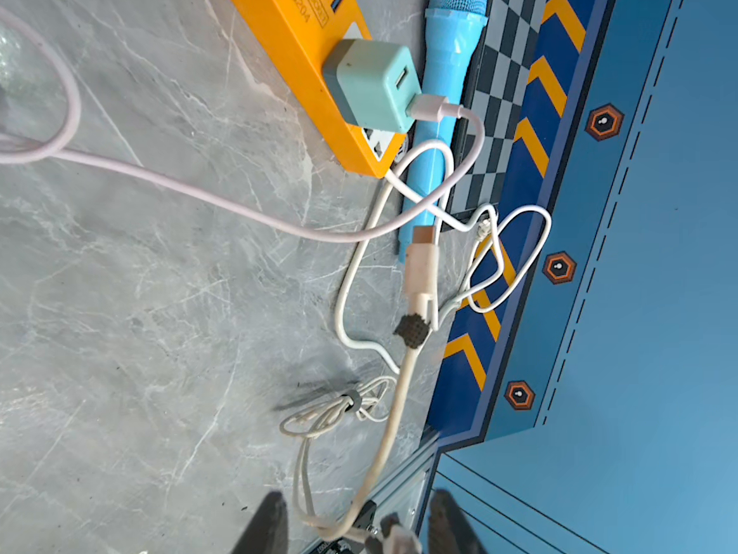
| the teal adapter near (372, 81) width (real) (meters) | 0.053 |
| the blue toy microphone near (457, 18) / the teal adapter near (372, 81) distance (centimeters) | 15.7 |
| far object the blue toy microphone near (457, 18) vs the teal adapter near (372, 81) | blue toy microphone |
